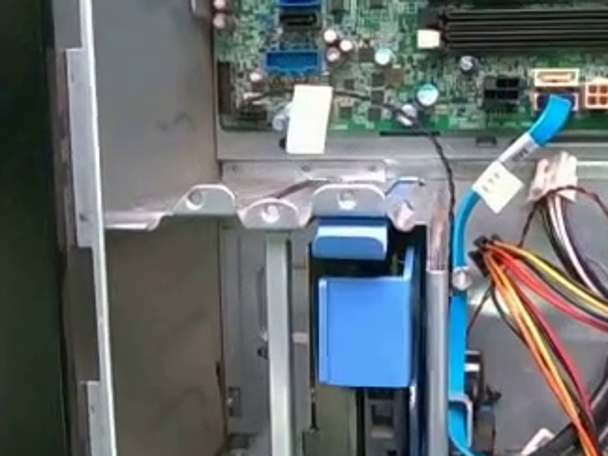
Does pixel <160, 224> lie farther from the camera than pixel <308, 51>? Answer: nope
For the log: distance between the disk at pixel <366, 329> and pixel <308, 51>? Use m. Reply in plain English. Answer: Roughly 0.160 metres in a straight line.
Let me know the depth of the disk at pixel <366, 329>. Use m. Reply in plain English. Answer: Roughly 0.173 metres from the viewpoint.
